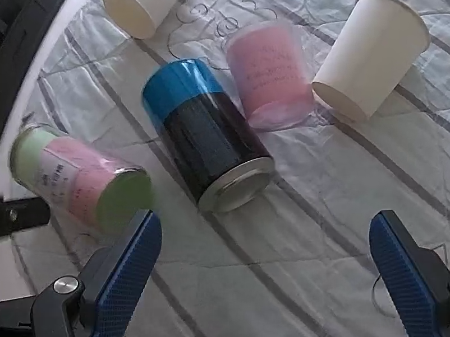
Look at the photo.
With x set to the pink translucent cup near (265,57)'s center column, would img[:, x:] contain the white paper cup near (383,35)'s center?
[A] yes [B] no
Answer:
[A] yes
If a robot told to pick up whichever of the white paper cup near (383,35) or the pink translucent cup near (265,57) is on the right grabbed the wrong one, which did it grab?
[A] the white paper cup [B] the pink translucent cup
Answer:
[B] the pink translucent cup
